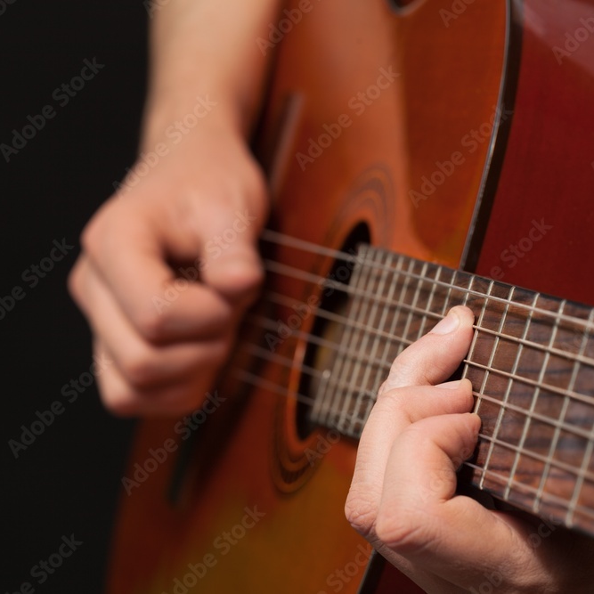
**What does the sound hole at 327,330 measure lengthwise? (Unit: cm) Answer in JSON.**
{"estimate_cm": 8.4}

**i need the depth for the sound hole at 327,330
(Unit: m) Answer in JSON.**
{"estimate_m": 0.415}

